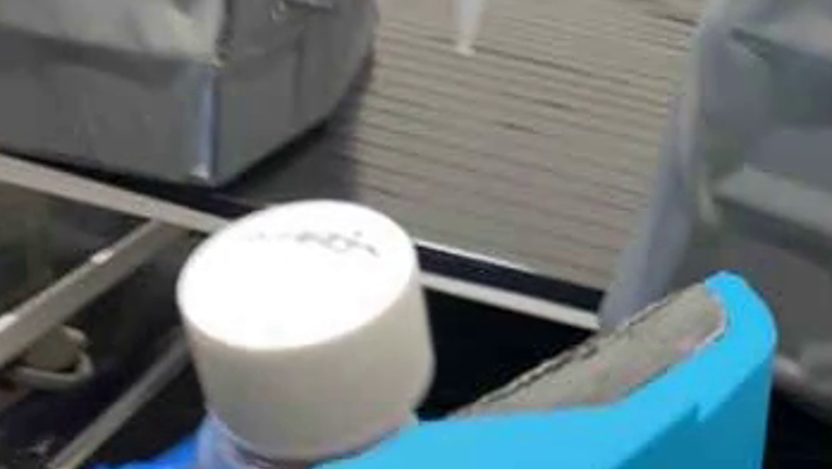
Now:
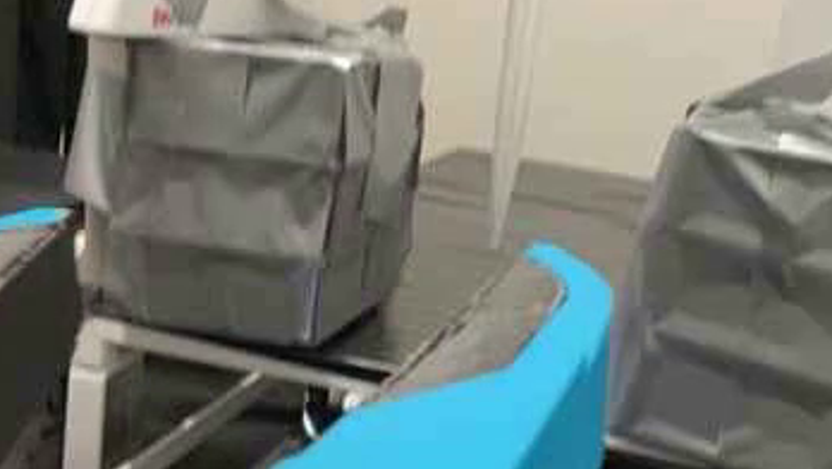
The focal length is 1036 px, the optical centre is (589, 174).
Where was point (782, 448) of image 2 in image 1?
out of view
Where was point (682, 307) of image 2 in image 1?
[760, 159]
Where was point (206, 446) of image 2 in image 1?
[133, 279]
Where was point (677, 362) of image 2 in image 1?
[747, 240]
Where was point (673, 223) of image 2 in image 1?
[753, 23]
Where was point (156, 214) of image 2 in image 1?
out of view
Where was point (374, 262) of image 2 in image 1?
[312, 62]
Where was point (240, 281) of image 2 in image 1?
[100, 88]
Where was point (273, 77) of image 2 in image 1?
out of view
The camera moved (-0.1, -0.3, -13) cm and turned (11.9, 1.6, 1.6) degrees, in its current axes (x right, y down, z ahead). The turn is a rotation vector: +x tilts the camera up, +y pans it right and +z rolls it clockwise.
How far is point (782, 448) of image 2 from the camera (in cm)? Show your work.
Same point in image 1: out of view, so can't triangulate
Estimated depth ≈ 34.6 cm
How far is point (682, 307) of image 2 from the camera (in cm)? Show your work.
Same point in image 1: (760, 159)
Lens distortion: small
With the camera's turn undone = (760, 159) rotated by (-11.9, -1.6, -1.6) degrees = (736, 372)
Shift in y = 372 − 307 = 65 px
Pixels from centre = 372 − 174 = 198 px
Depth = (focal length × move down − pixels from centre × move ahead) / shift = (1036 × (-0.3) − 198 × (-13)) / 65 = (-310.8 − (-2574)) / 65 = 2263.2 / 65 = 34.8 cm
